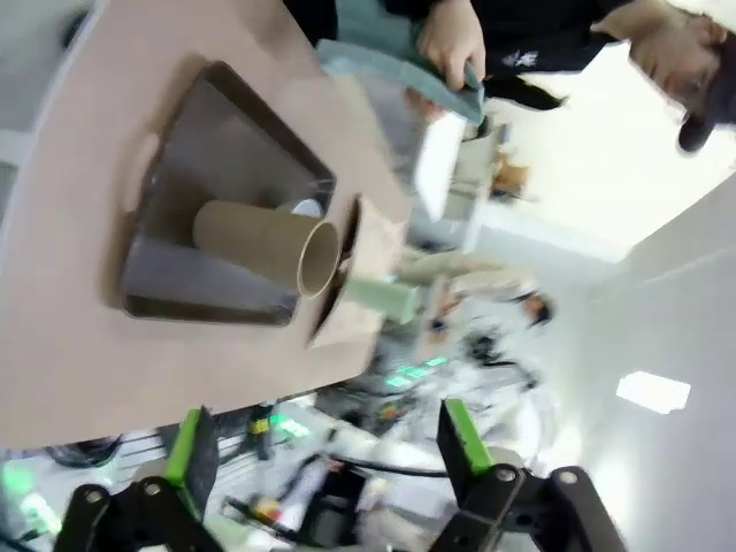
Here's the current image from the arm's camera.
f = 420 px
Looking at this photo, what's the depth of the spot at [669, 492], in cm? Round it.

Its depth is about 179 centimetres.

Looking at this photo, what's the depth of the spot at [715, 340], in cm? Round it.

Its depth is about 177 centimetres.

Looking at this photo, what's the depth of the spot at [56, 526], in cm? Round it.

Its depth is about 39 centimetres.

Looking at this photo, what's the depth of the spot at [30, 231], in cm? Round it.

Its depth is about 27 centimetres.

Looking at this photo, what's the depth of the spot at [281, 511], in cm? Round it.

Its depth is about 125 centimetres.

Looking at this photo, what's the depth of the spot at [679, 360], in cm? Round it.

Its depth is about 223 centimetres.

